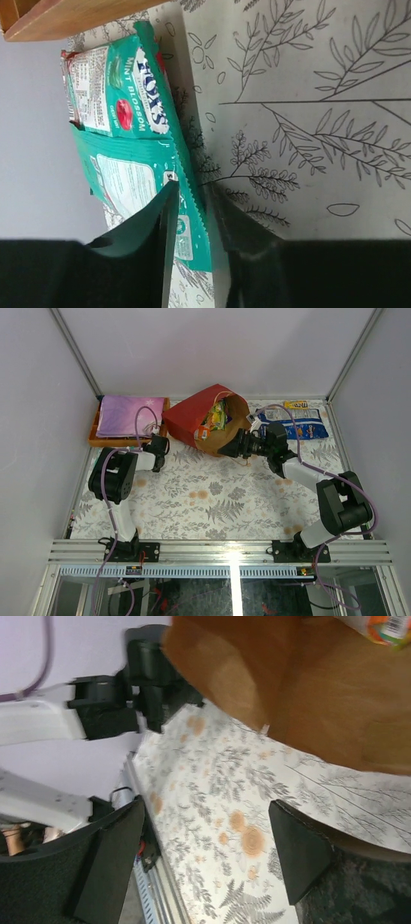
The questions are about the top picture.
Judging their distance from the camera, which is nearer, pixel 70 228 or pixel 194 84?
pixel 194 84

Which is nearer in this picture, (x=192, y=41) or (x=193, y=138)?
(x=192, y=41)

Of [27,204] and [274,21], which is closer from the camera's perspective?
[274,21]

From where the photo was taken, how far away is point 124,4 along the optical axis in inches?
5.23

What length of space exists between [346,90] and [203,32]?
0.223 feet

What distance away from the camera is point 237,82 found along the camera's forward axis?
11.9cm

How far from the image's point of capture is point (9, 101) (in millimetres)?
283

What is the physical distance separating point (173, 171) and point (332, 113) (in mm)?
85

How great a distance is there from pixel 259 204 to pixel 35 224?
29.8 cm

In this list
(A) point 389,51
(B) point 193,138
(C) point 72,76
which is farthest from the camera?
(C) point 72,76

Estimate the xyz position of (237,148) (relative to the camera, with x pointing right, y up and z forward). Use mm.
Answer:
(14, 2, 131)

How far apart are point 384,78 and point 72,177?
334 millimetres

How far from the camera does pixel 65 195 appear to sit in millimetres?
338

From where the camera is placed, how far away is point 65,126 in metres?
0.320

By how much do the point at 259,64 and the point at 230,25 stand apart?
0.020 metres

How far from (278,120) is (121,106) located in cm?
9.2

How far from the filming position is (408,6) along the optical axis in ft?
0.229

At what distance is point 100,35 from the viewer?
210 millimetres

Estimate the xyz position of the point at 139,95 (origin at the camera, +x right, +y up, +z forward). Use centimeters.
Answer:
(-3.4, 3.0, 14.8)

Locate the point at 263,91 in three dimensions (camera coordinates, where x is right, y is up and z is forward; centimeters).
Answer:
(2.2, 2.3, 11.1)

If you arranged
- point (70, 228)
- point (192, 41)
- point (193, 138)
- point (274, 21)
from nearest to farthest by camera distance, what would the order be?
1. point (274, 21)
2. point (192, 41)
3. point (193, 138)
4. point (70, 228)

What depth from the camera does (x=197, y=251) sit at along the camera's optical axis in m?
0.164

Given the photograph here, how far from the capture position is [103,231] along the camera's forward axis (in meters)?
0.082
